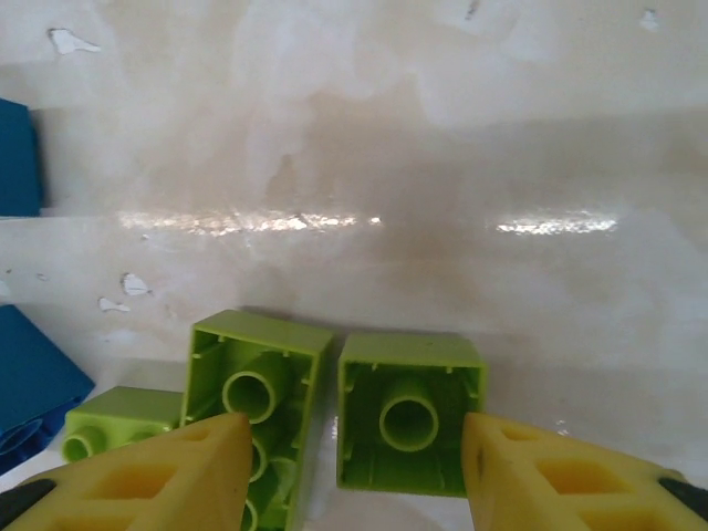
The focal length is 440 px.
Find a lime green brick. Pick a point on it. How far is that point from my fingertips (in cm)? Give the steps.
Where the fingertips would meet: at (357, 434), depth ≈ 9.3 cm
Lime green brick: at (409, 386), depth ≈ 10.0 cm
Ahead = object depth - fingertip depth = 10.0 - 9.3 = 0.7 cm
Right of the fingertips ≈ 1.2 cm
Down from the fingertips ≈ -0.9 cm
Straight-line distance = √(ahead² + right² + down²) = √(0.7² + 1.2² + (-0.9)²) = 1.7 cm
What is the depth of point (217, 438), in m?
0.076
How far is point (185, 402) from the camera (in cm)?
10.5
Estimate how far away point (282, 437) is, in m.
0.115
